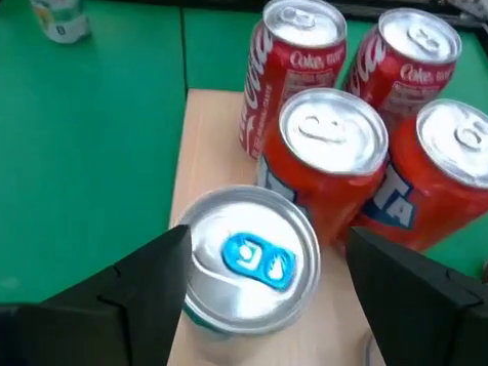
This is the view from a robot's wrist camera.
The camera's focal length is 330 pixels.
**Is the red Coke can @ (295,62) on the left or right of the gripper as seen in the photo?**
I'm going with right.

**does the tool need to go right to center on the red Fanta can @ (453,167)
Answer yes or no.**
yes

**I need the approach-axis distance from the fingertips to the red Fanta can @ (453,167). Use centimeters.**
Close to 5.5 centimeters.

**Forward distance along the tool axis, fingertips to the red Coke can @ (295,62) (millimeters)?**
The red Coke can @ (295,62): 121 millimeters.

